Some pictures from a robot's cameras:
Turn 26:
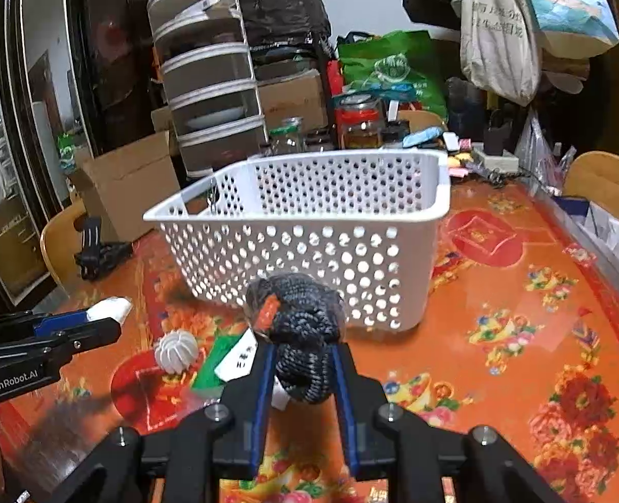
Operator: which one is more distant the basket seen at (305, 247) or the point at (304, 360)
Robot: the basket seen at (305, 247)
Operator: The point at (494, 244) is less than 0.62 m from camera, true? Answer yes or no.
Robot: yes
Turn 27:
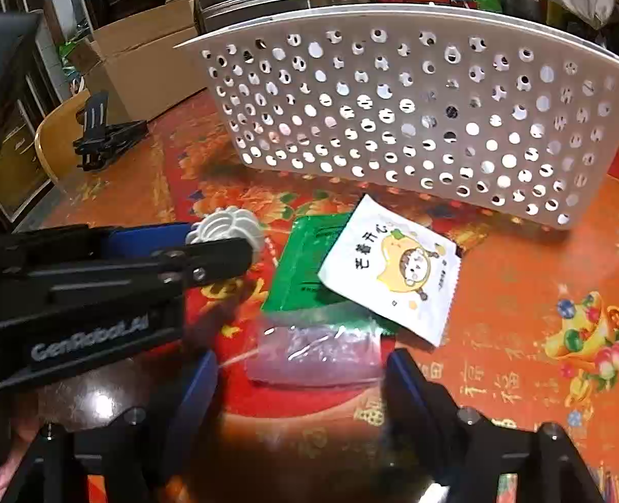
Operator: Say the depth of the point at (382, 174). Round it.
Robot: 0.19 m
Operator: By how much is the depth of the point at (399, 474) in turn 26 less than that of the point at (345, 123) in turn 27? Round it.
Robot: 0.12 m
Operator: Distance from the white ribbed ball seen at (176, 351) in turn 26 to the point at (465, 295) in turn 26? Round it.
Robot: 0.29 m
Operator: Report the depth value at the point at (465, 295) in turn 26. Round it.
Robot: 0.30 m
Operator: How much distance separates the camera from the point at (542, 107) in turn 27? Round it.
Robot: 0.11 m
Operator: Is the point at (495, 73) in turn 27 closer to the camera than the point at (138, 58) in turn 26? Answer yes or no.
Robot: yes
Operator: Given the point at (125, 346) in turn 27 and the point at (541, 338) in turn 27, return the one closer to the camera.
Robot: the point at (125, 346) in turn 27
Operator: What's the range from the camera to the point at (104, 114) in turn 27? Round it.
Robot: 0.34 m
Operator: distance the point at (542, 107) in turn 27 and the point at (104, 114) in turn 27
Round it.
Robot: 0.48 m
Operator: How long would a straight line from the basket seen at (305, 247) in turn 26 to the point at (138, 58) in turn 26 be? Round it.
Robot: 1.40 m
